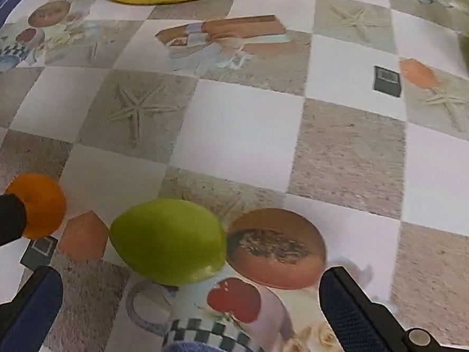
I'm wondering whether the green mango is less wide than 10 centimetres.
yes
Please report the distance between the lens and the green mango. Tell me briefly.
Roughly 13.4 centimetres.
